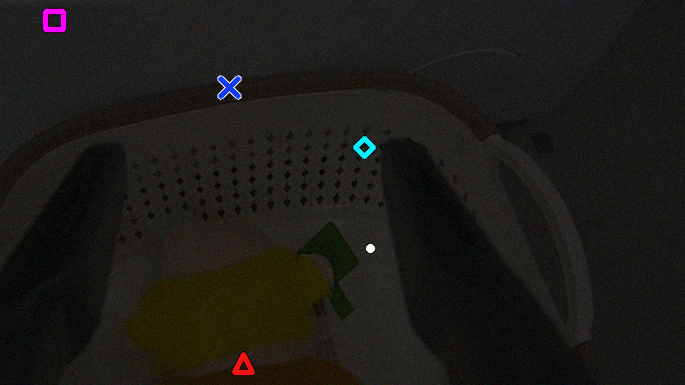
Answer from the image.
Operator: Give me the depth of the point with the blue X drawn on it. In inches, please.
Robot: 14.8in
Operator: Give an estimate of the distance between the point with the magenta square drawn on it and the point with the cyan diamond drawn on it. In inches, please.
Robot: 8.7in
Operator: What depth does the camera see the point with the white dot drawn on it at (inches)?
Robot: 19.7in
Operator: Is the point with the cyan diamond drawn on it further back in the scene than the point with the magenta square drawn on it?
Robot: yes
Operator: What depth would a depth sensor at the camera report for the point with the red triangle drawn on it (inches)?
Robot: 15.0in
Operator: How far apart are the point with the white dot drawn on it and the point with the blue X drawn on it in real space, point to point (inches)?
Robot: 7.3in
